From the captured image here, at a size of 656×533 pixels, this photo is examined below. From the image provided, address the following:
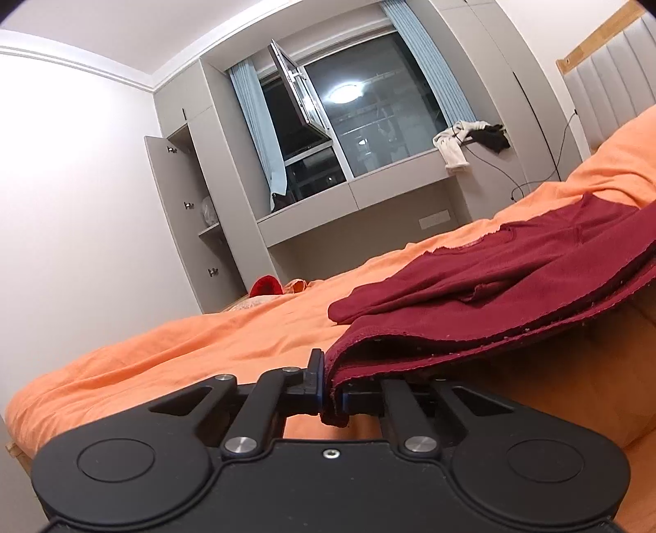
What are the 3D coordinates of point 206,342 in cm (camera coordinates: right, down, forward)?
(-26.3, 12.4, 59.5)

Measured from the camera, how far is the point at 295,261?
2476 millimetres

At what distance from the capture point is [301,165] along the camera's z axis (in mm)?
2694

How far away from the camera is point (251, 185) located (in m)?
2.177

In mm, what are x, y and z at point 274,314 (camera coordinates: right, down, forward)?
(-123, 68, 646)

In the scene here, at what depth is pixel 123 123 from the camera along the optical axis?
1.671 meters

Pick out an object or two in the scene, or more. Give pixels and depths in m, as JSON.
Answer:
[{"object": "orange bed", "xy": [164, 349], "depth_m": 0.577}]

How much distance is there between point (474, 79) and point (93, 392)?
249.2 cm

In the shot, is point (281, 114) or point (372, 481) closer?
point (372, 481)

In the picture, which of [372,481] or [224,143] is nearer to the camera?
[372,481]

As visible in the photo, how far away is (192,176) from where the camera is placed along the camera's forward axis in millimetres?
2329

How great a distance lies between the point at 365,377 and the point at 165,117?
2805mm

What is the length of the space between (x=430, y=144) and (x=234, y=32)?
199.7 centimetres

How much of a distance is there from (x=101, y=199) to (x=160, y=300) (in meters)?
0.756

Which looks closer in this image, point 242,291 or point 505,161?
point 505,161

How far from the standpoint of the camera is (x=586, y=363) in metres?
0.120

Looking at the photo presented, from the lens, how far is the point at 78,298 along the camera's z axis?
3.832 feet

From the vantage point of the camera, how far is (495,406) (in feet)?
0.246
